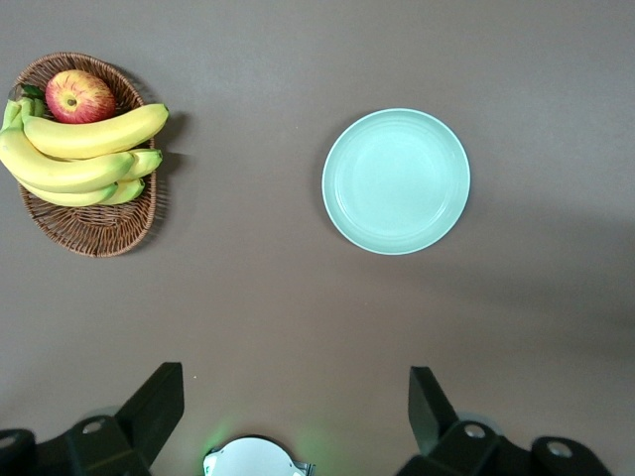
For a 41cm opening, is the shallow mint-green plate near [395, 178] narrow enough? Yes
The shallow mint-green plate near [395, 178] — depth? 540mm
